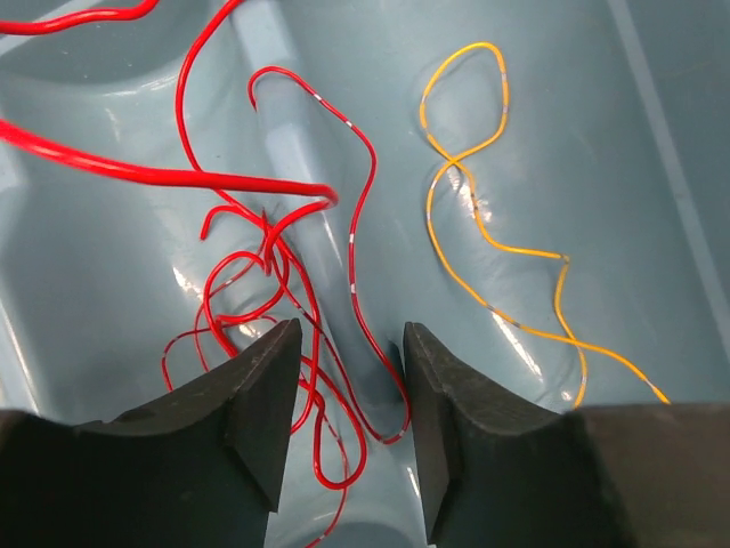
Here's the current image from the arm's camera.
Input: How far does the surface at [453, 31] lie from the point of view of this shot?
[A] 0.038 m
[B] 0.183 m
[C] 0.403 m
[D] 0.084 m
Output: [B] 0.183 m
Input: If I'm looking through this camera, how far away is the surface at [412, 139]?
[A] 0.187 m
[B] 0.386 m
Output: [A] 0.187 m
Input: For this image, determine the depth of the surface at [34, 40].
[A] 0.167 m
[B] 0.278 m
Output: [A] 0.167 m
